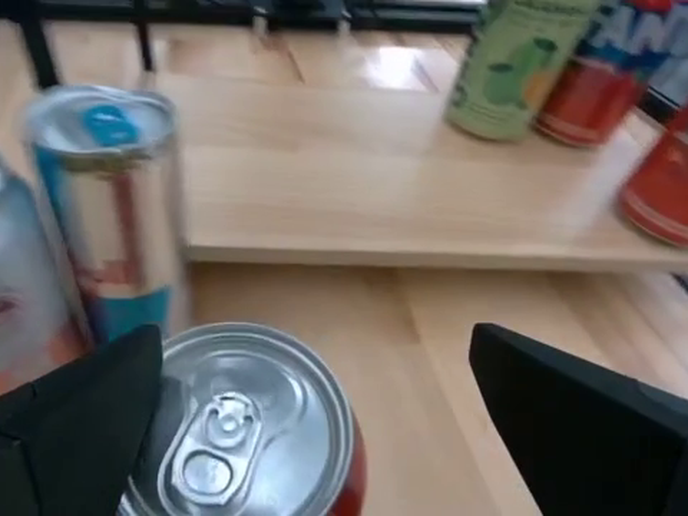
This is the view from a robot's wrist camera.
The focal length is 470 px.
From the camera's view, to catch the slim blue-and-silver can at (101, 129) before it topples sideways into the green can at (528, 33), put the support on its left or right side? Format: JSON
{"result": "right"}
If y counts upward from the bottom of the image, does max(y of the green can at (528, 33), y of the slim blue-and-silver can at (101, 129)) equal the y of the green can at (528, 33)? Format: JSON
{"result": "yes"}
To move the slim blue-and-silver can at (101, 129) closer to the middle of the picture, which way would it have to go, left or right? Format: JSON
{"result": "right"}
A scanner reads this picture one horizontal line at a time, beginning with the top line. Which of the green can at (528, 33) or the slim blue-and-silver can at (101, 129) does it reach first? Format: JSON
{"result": "the green can"}
